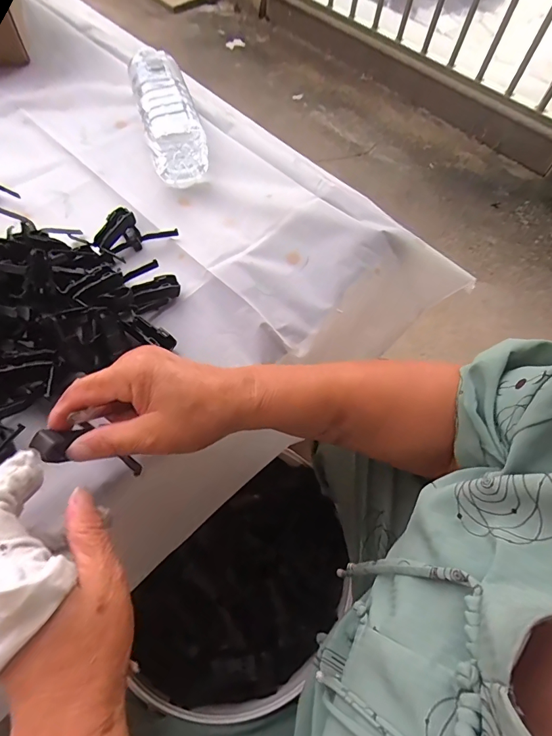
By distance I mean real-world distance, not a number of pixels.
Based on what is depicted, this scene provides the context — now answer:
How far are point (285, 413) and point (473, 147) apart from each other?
1577 mm

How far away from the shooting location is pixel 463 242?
1.20 meters

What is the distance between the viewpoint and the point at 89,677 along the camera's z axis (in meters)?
0.19

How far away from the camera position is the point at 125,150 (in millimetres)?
463

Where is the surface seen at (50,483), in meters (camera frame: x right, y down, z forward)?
(-0.151, 0.077, 0.268)

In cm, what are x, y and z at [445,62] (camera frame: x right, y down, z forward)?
(63.0, -113.8, 149.0)

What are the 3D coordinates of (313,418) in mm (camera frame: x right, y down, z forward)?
(27, 36, 286)

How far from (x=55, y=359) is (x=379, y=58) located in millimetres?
1872

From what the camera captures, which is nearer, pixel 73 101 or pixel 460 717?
pixel 460 717

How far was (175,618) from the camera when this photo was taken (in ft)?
1.30

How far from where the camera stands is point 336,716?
0.731 feet

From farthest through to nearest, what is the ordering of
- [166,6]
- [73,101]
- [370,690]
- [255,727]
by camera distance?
[166,6], [73,101], [255,727], [370,690]

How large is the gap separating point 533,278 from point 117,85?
3.695 ft

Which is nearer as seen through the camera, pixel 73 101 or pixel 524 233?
pixel 73 101

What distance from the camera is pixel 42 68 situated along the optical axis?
0.54 metres

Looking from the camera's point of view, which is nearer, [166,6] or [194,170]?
[194,170]

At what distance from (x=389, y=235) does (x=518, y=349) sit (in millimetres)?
178

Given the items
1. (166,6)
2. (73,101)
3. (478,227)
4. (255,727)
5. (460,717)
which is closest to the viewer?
(460,717)

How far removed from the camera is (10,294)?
318 mm

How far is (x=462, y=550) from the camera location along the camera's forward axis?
0.22 metres

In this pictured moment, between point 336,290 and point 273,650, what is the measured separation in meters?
0.37

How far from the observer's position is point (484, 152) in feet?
4.61

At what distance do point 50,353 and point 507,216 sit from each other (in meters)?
1.37
